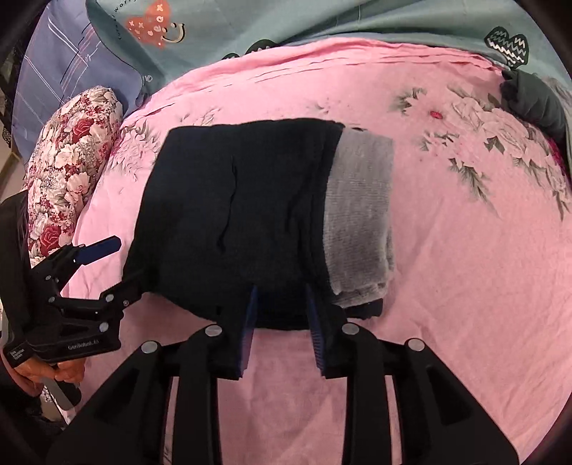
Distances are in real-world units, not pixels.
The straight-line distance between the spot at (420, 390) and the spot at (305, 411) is 10 centimeters.
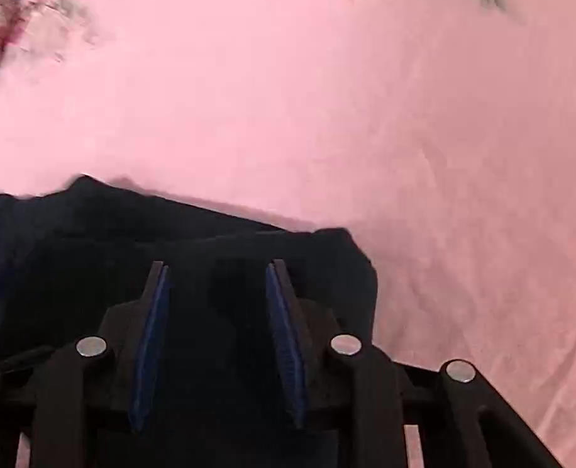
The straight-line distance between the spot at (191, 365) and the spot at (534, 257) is 16 centimeters.
